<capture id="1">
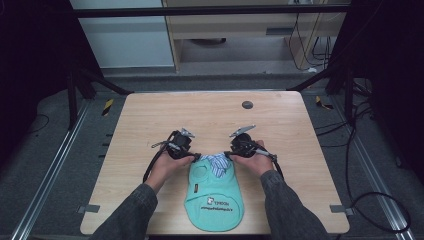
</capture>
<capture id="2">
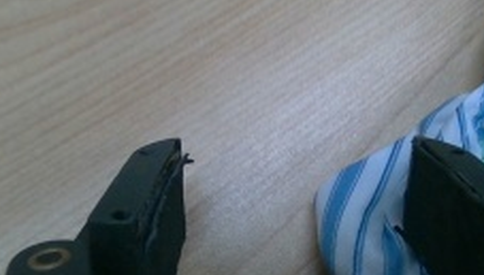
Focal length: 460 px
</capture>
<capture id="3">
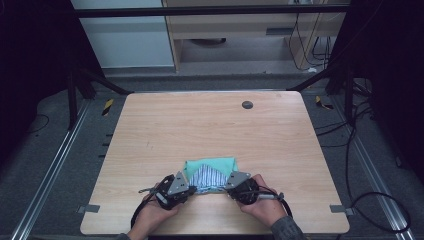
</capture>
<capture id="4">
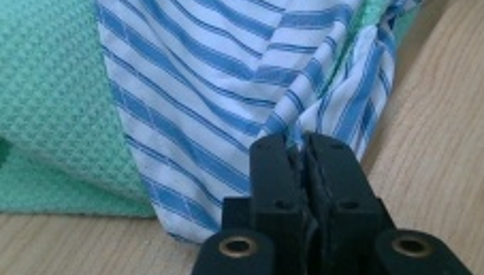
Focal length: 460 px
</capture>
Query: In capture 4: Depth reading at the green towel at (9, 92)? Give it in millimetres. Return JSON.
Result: {"result_mm": 116}
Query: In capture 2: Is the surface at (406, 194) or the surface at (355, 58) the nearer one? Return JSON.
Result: {"result": "surface at (406, 194)"}
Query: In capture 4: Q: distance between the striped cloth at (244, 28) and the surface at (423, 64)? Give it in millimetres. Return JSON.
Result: {"result_mm": 55}
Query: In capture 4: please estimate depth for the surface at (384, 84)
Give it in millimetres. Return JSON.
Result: {"result_mm": 123}
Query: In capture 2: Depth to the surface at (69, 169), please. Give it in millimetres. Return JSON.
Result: {"result_mm": 123}
